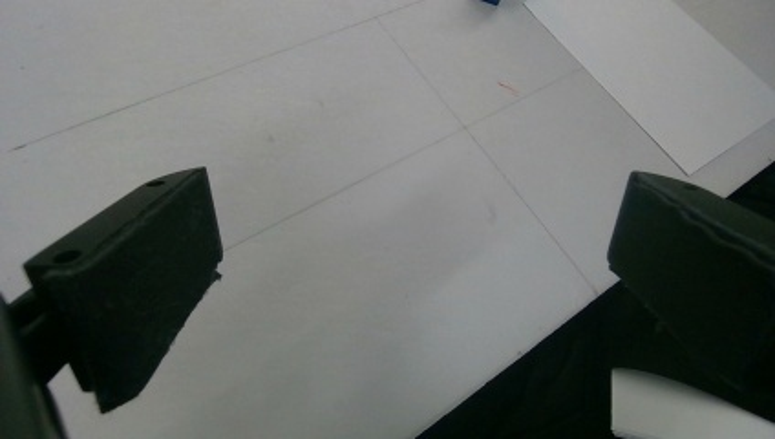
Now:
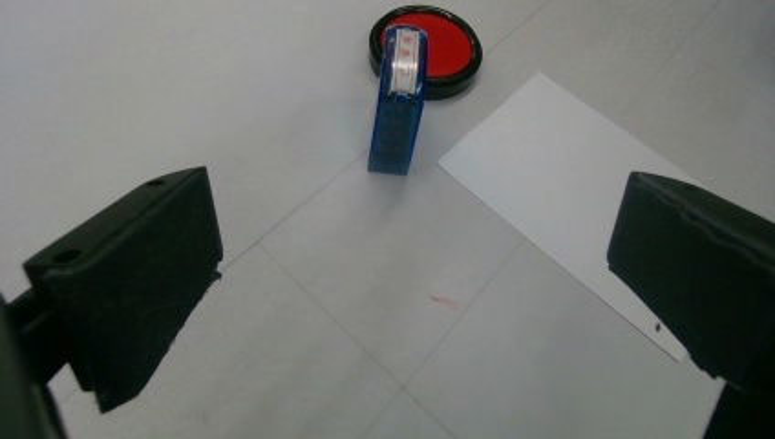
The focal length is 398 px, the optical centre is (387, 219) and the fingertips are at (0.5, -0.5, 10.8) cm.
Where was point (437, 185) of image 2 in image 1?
[520, 17]
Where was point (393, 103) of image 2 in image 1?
out of view
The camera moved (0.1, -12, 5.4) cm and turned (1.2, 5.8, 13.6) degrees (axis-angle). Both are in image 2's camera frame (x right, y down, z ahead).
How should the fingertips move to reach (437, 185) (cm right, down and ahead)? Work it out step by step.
Match in image 1: (520, 17)
Lens distortion: small
Corrected for the turn = (520, 17) rotated by (-1.2, -5.8, -13.6) degrees = (428, 12)
Shift in y = 12 - 185 = -173 px
Pixels from centre = 12 - 219 = -207 px
Depth = (focal length * move down - pixels from centre * move ahead) / shift = (398 * (-12) - (-207) * 5.4) / (-173) = (-4776 - (-1117.8)) / (-173) = -3658.2 / (-173) = 21.1 cm
Right of the camera = (x - centre x) * depth / focal length = (437 - 387) * 21.1 / 398 = 2.7 cm
Down from the camera = (y - centre y) * depth / focal length = (185 - 219) * 21.1 / 398 = -1.8 cm
Offset = (right, down, depth) - fingertips = (2.7, -1.8, 21.1) - (0.5, -0.5, 10.8) = (2.2, -1.3, 10.3) cm
Between the fingers? no
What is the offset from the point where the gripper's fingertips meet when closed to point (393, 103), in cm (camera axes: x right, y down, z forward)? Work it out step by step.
Match in image 1: out of view, so can't triangulate
Depth ~ 16.6 cm
Right of the camera = (x - centre x) * depth / focal length = (393 - 387) * 16.6 / 398 = 0.3 cm
Down from the camera = (y - centre y) * depth / focal length = (103 - 219) * 16.6 / 398 = -4.8 cm
Offset = (right, down, depth) - fingertips = (0.3, -4.8, 16.6) - (0.5, -0.5, 10.8) = (-0.2, -4.3, 5.8) cm
Between the fingers? no
